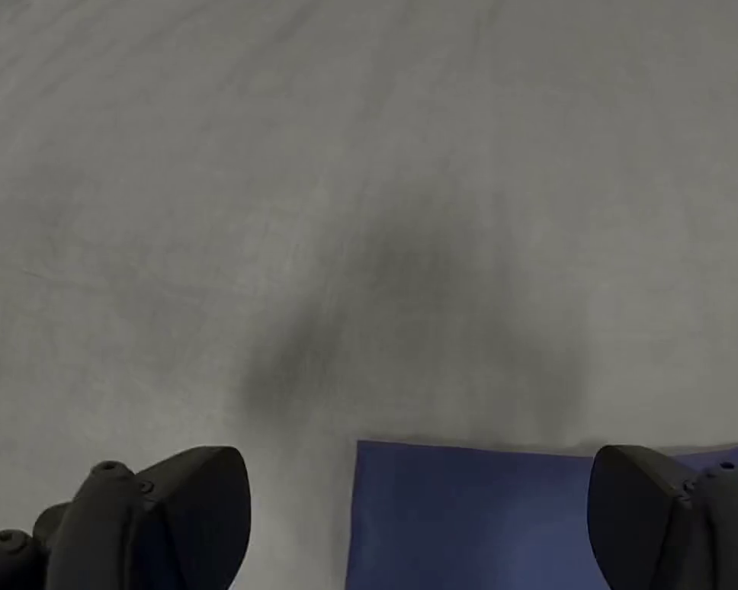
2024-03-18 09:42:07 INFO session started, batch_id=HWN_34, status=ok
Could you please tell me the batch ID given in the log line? The batch ID in the log line is HWN_34.
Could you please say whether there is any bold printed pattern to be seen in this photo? No, there is no bold printed pattern, only faint creases and soft shadows.
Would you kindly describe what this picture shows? The picture shows a grey, cloth-like surface with part of a flat dark blue item at the bottom, between two black gripper fingers.
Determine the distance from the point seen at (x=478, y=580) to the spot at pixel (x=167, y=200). 0.237 m
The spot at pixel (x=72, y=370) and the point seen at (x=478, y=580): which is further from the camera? My answer is the spot at pixel (x=72, y=370).
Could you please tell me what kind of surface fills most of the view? Most of the view is a plain grey surface that looks like cloth.
